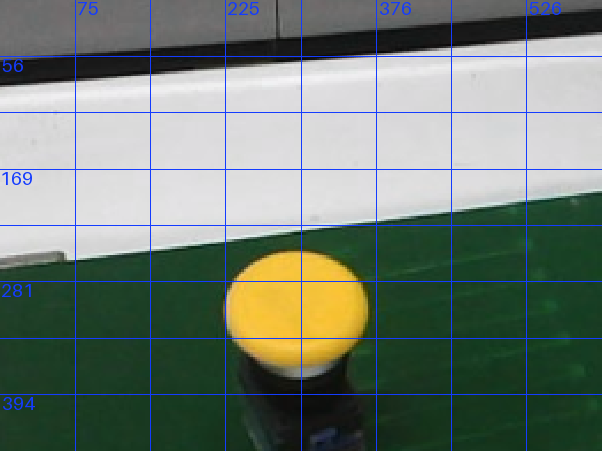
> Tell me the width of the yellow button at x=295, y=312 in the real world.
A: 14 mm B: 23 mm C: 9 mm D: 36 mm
D
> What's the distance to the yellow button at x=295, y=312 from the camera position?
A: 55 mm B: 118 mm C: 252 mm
C
